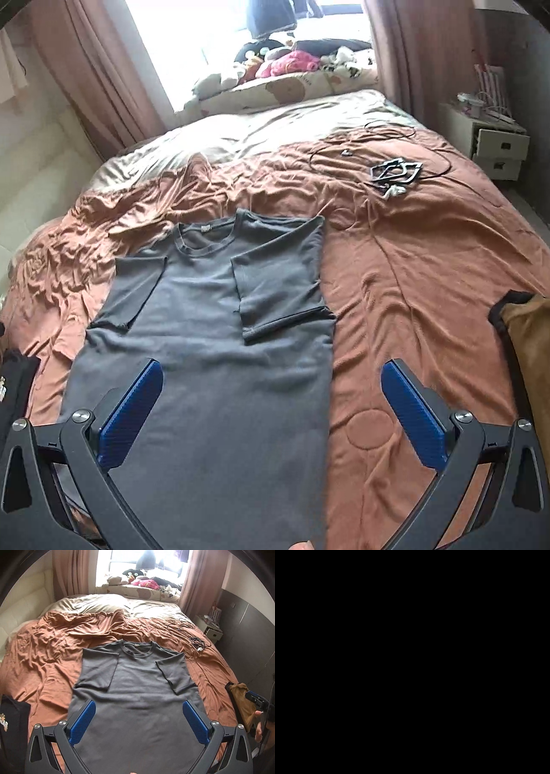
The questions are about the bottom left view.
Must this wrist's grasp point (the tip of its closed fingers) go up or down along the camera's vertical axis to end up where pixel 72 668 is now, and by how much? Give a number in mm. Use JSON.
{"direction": "up", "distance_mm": 41}

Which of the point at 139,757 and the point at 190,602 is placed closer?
the point at 139,757

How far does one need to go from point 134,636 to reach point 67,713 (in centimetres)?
50.8

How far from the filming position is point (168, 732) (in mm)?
313

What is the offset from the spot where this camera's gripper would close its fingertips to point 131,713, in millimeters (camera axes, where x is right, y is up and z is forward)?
(-22, -116, 219)

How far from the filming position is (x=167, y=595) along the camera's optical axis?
3.958 feet

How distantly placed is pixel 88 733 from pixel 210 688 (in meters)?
0.594

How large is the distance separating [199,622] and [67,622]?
1.634 meters

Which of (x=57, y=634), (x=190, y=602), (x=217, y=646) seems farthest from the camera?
(x=217, y=646)

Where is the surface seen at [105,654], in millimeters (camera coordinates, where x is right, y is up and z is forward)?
(-159, 75, 507)

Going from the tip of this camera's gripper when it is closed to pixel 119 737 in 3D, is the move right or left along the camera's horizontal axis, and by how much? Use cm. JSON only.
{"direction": "left", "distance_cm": 6.1}

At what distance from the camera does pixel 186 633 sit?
73.6 centimetres

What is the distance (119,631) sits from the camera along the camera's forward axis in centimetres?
60.6

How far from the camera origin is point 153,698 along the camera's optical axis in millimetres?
394

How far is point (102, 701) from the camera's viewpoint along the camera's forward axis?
1.172 ft

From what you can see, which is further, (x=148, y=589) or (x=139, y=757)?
(x=148, y=589)

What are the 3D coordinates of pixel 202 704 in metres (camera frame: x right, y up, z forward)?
(0.285, -0.153, 0.387)

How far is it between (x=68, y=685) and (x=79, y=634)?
12.83 inches

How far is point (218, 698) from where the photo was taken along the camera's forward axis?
0.418 meters

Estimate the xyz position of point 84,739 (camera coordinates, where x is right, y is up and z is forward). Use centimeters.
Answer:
(-17.3, -22.4, 25.7)

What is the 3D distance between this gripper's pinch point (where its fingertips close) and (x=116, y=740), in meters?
0.251

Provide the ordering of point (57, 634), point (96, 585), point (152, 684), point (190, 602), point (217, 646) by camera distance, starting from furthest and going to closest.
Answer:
point (217, 646)
point (190, 602)
point (96, 585)
point (57, 634)
point (152, 684)

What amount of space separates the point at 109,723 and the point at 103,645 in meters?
0.394

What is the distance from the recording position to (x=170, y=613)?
97.9cm

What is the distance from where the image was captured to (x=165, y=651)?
563mm

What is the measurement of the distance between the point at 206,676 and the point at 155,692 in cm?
34.1

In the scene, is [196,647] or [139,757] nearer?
[139,757]
